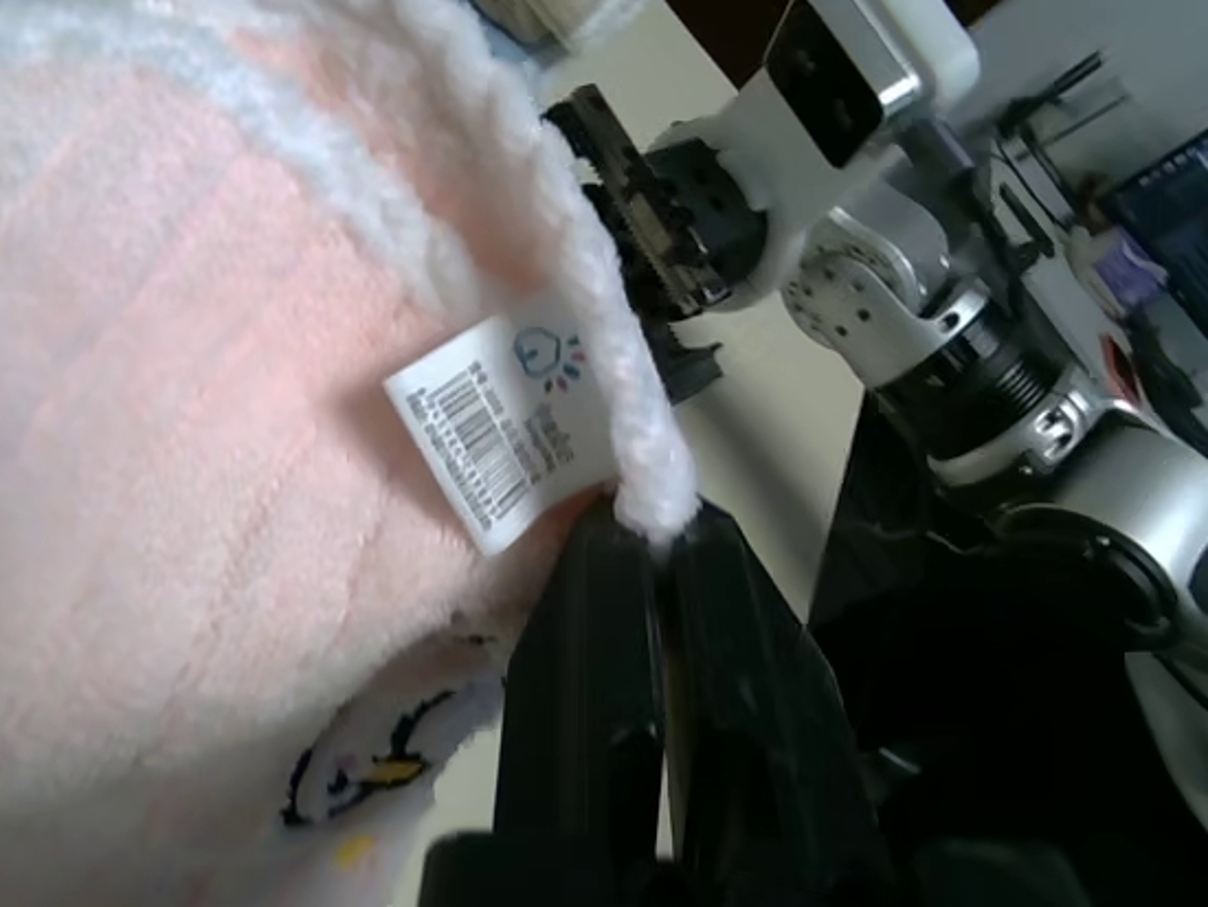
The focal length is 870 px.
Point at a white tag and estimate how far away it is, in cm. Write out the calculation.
Position in the image: (506, 418)
Edges: (465, 332), (565, 498)
Span in the image = √((565 - 465)² + (498 - 332)²) = 194 px
Physical span ≈ 2.7 cm
Distance = focal length × physical span / span in the image = 870 × 2.7 / 194 = 12.1 cm
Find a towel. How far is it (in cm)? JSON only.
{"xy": [189, 631], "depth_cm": 10.6}
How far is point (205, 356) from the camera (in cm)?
11.1
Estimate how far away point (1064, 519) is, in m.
0.32
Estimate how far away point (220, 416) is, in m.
0.11
